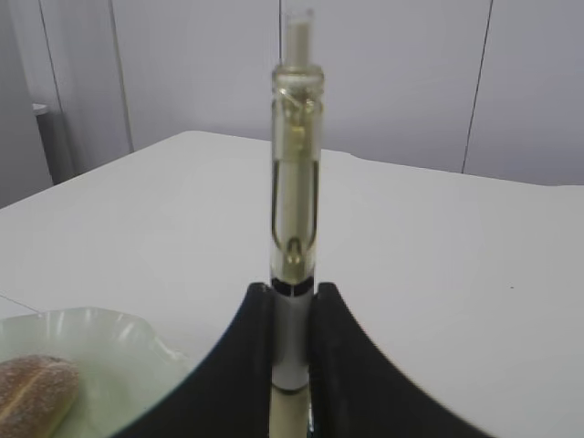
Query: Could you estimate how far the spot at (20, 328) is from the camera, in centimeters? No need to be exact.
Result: 38 cm.
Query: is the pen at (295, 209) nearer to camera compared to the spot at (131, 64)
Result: Yes.
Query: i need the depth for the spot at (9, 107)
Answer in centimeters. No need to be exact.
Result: 122 cm.
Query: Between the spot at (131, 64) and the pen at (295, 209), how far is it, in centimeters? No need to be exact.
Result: 119 cm.
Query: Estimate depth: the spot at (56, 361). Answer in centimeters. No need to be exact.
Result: 35 cm.
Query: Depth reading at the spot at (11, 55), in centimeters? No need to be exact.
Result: 120 cm.
